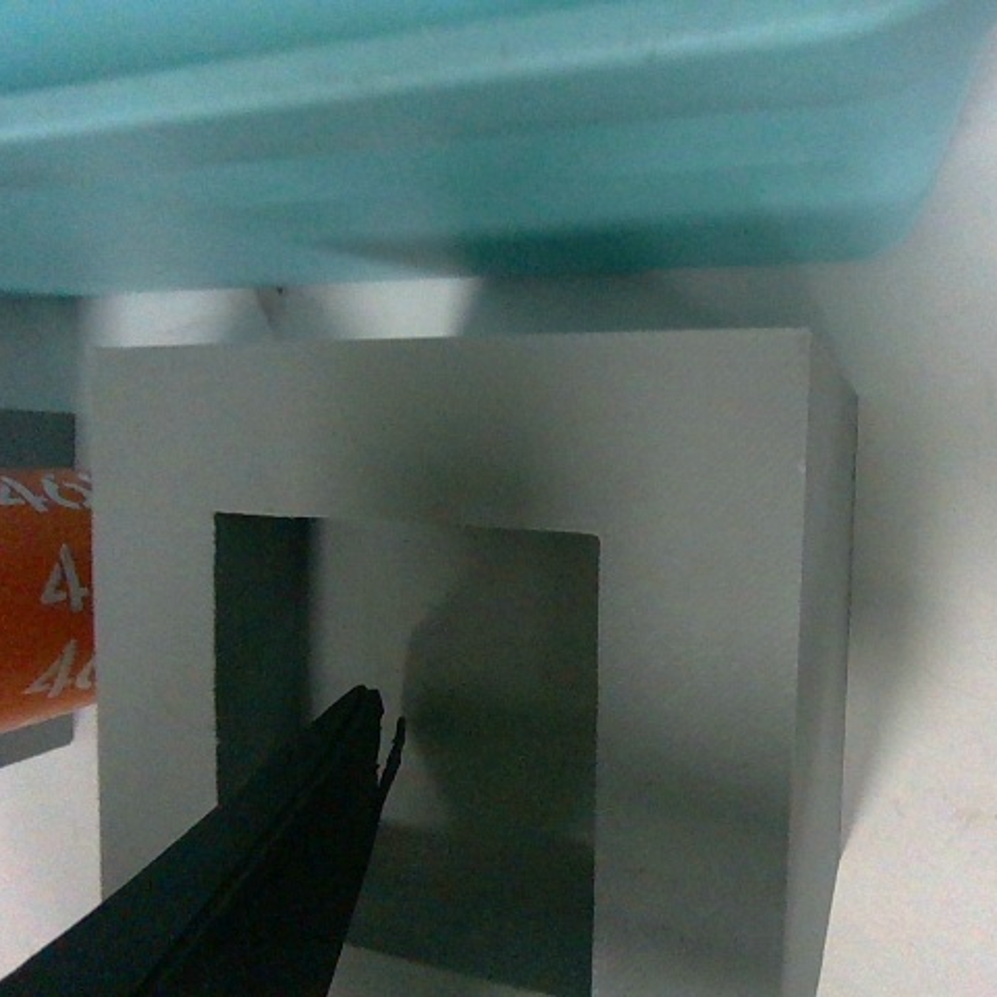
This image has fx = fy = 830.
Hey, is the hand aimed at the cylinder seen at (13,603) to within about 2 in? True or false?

False

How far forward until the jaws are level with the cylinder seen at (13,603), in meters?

0.032 m along the approach axis.

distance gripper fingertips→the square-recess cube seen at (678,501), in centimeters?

I estimate 2.9 cm.

